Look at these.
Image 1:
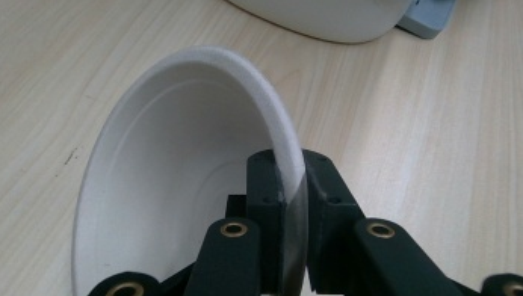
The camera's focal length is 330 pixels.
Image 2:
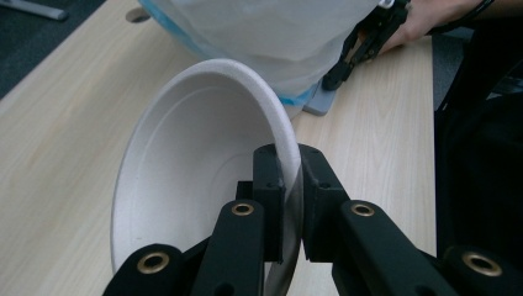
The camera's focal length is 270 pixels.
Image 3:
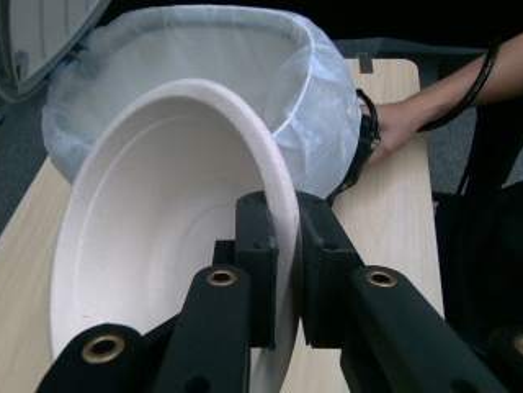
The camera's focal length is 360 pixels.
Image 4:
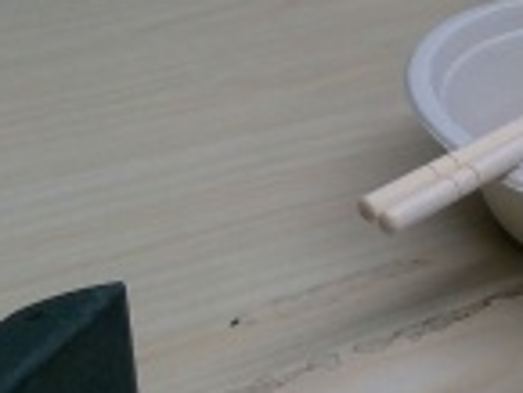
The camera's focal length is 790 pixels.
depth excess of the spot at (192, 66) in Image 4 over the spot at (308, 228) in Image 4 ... 10.0 cm.
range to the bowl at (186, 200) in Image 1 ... 19.1 cm.
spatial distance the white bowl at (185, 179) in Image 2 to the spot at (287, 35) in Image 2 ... 13.8 cm.
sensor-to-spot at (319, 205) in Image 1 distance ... 7.9 cm.
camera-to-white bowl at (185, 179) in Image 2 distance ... 19.5 cm.
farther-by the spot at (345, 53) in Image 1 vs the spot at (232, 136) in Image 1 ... 7.1 cm.
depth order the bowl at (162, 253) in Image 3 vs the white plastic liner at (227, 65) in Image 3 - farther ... The white plastic liner.
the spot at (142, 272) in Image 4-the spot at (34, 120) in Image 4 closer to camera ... The spot at (142, 272) in Image 4.
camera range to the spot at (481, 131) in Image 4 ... 24.1 cm.
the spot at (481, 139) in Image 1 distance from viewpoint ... 22.2 cm.
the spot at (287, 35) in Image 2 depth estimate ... 21.4 cm.
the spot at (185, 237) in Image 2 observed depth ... 18.8 cm.
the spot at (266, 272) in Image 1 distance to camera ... 7.8 cm.
